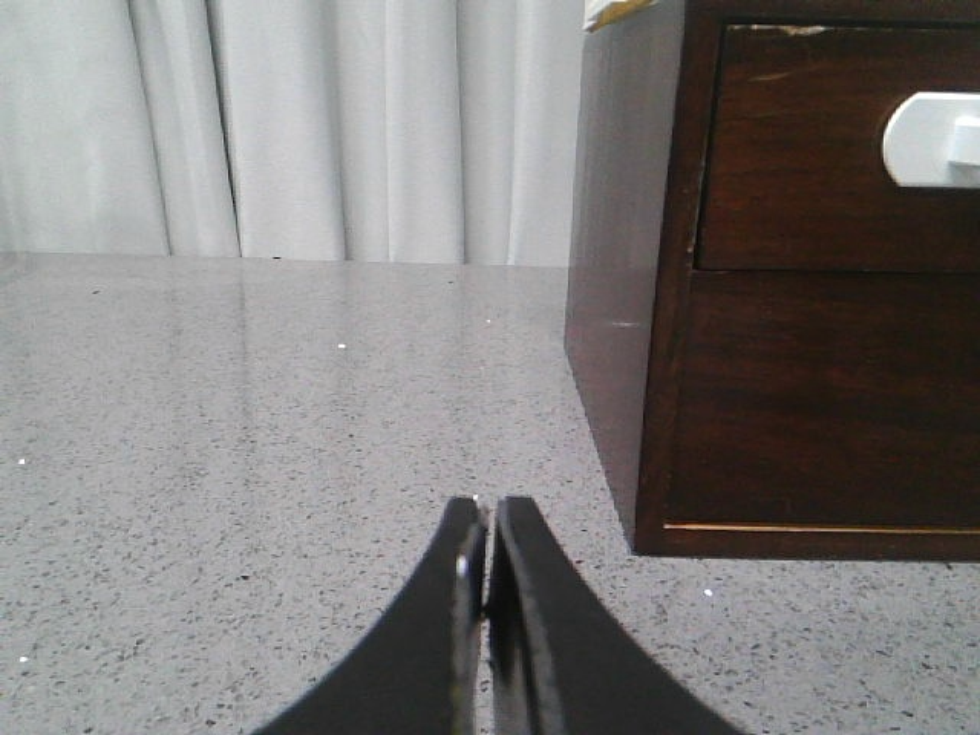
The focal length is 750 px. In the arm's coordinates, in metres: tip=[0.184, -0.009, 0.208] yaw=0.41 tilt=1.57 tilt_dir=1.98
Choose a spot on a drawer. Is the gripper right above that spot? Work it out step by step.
Drawer: at (801, 195)
Where the gripper would land: below the picture
Gap right in the picture: about 0.106 m
Gap up in the picture: about 0.158 m
Picture right, in the arm's axes = (cos(yaw), sin(yaw)) = (cos(0.41), sin(0.41)) = (0.917, 0.399)
Picture up, in the arm's axes = (-sin(yaw), cos(yaw)) = (-0.399, 0.917)
Move = gap right * picture right + gap up * picture up = 0.106 * (0.917, 0.399) + 0.158 * (-0.399, 0.917) = (0.034, 0.187) m
Goal = tip + move = (0.184, -0.009) + (0.034, 0.187) = (0.218, 0.178) m
Length of the move = sqrt(0.034^2 + 0.187^2) = 0.190 m
Lined up (within 0.02 m)? 0.190 >= 0.02, so no
